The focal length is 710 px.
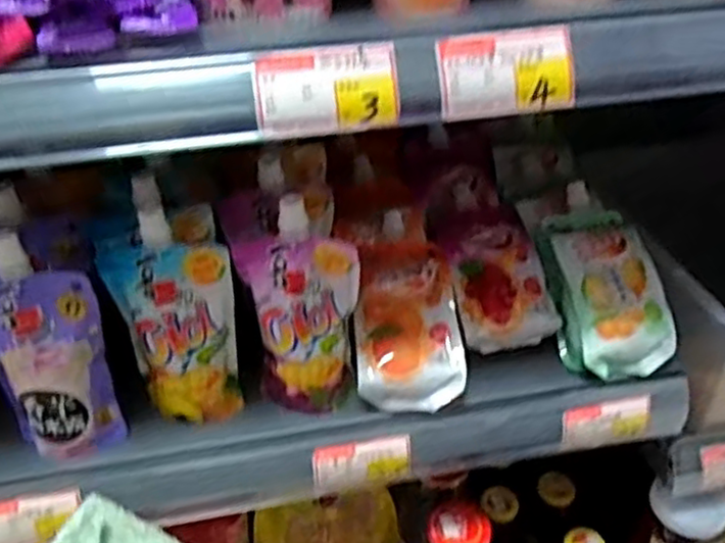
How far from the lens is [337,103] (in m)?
0.355

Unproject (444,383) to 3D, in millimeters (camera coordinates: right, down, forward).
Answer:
(60, 82, 520)

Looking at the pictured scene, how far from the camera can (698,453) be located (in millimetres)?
625

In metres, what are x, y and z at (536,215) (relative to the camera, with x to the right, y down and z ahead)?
(0.152, -0.049, 0.623)

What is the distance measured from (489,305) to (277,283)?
17.7cm

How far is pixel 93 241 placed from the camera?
1.672ft

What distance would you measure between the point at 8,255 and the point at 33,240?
8.8 cm

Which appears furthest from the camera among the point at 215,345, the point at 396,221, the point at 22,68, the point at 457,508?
the point at 457,508

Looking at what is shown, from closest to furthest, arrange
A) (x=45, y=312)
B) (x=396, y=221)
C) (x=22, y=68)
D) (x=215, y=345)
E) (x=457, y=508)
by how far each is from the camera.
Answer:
(x=22, y=68), (x=45, y=312), (x=215, y=345), (x=396, y=221), (x=457, y=508)

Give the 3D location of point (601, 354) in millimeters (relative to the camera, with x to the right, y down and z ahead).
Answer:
(182, 63, 541)

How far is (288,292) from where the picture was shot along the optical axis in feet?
1.587

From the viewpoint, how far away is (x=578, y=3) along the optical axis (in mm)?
387

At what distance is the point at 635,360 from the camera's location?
0.552 metres

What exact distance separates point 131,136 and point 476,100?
0.588 feet

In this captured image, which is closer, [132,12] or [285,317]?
[132,12]

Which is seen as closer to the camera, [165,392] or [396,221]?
[165,392]

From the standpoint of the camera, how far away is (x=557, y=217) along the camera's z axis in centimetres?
59.8

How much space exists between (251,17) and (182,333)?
0.739ft

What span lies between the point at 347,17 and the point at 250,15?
0.204 ft

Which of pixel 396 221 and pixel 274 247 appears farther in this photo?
pixel 396 221

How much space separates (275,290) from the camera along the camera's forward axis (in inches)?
19.02

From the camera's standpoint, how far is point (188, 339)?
1.610 ft

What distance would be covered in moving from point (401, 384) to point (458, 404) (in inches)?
2.16
